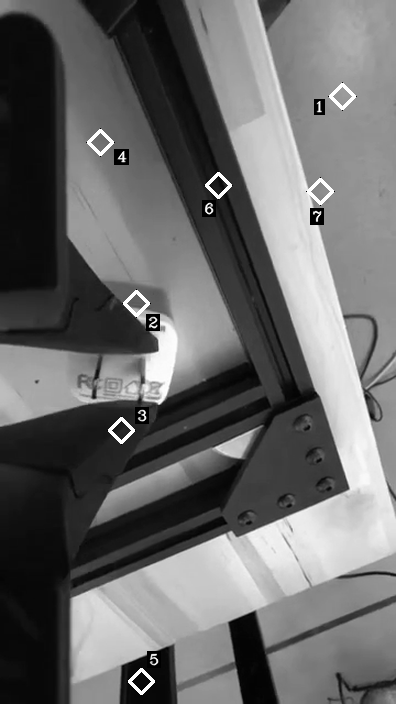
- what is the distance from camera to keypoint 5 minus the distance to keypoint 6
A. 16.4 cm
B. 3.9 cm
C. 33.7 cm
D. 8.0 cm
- C. 33.7 cm
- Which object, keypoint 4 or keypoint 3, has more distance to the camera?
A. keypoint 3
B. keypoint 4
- B. keypoint 4
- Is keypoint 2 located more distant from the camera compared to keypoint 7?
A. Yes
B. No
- B. No
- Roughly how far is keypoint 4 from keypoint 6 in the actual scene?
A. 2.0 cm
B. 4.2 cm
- B. 4.2 cm
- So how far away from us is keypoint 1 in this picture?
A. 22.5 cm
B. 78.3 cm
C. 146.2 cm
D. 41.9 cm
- B. 78.3 cm
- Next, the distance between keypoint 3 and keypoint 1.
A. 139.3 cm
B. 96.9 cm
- B. 96.9 cm
